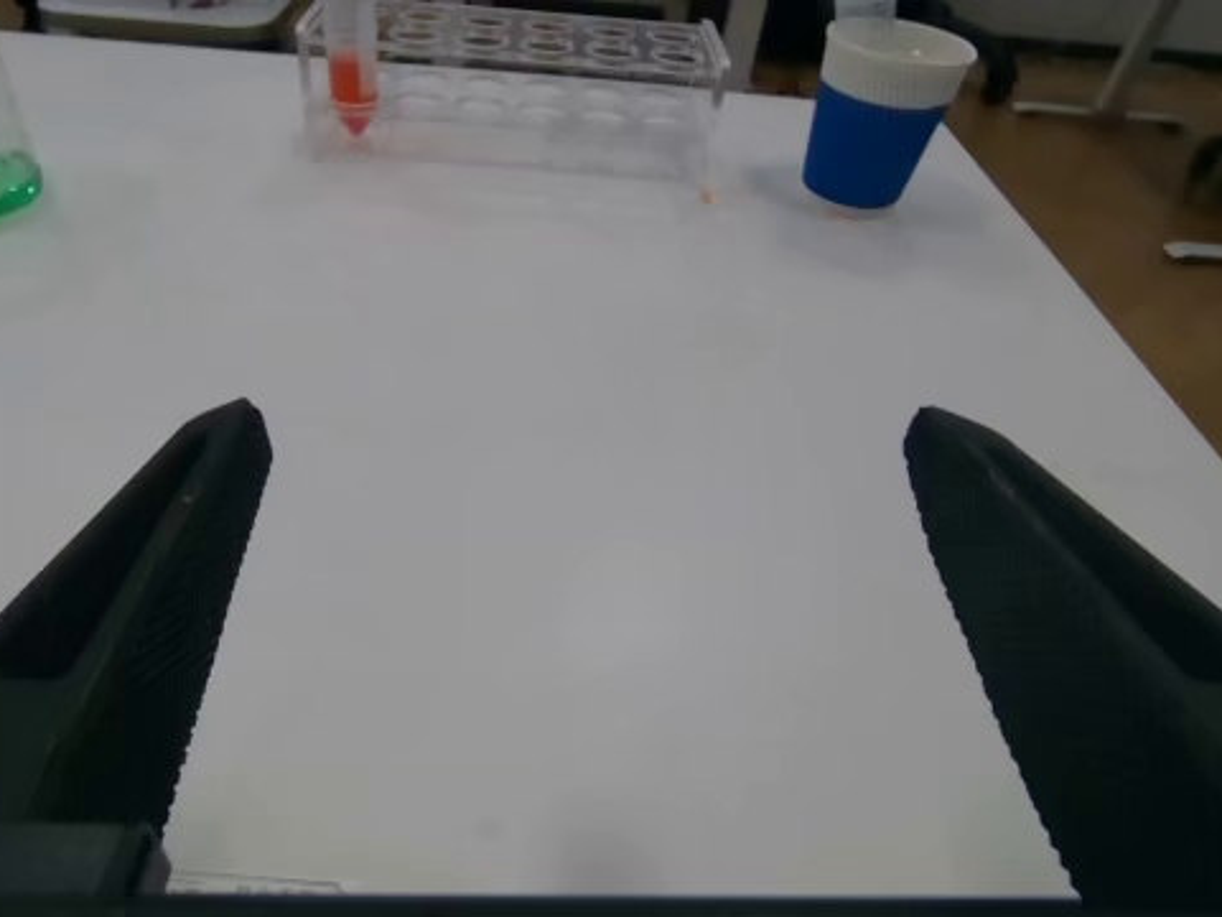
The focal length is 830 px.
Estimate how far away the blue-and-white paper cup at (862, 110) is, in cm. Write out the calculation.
Real size ~ 6.4 cm
Opposite edges: (817, 103), (938, 124)
Apparent size = sqrt((938 - 817)**2 + (124 - 103)**2) = 123 px
Depth = focal length * real size / apparent size = 830 * 6.4 / 123 = 43.2 cm
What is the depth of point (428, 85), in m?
0.50
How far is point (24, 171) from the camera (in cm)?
41.9
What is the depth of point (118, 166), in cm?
47.0
